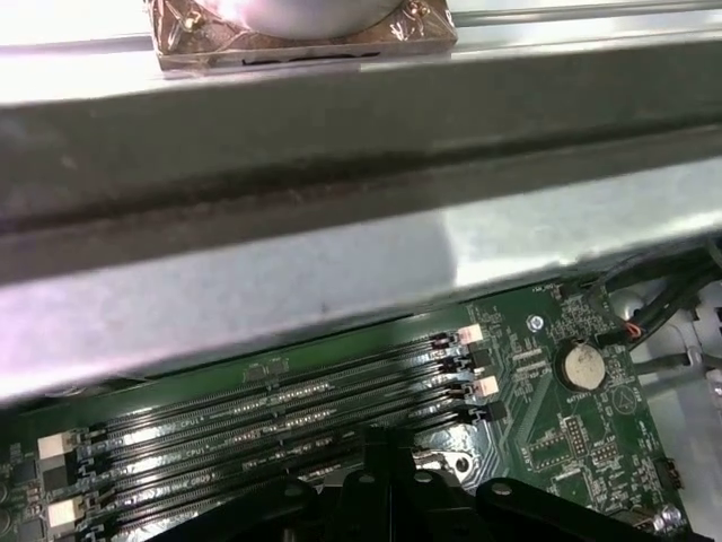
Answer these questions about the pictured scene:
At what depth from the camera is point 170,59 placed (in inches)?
8.28

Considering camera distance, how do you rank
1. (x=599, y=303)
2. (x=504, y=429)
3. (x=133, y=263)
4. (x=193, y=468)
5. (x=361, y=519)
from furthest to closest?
1. (x=599, y=303)
2. (x=504, y=429)
3. (x=193, y=468)
4. (x=361, y=519)
5. (x=133, y=263)

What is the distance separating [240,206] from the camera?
30 millimetres

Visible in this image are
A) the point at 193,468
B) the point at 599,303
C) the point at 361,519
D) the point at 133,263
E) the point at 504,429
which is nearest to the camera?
the point at 133,263

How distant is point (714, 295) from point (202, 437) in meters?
0.253

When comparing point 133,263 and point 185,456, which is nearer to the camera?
point 133,263

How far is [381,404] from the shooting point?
0.177 meters

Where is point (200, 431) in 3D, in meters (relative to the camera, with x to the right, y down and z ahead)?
(-0.057, 0.057, 0.162)

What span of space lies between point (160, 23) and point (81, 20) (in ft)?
0.133

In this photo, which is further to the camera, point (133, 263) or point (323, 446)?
point (323, 446)

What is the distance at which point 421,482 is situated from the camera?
0.109m

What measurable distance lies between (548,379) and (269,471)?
12.4 centimetres

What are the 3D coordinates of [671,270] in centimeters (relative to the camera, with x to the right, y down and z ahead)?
(16.9, -0.3, 23.9)

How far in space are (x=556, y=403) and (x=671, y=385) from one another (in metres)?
0.079

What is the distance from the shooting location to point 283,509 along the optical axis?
9.3cm

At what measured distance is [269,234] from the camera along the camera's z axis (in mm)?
31

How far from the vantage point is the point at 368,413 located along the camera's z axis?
0.575 feet

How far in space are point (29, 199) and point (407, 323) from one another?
6.61 inches

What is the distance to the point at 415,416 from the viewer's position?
0.179 meters

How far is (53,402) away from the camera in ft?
0.505

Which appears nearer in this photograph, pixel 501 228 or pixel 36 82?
pixel 501 228

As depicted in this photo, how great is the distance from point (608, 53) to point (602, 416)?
0.650 ft

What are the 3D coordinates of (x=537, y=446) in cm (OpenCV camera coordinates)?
(7.6, 7.2, 18.8)
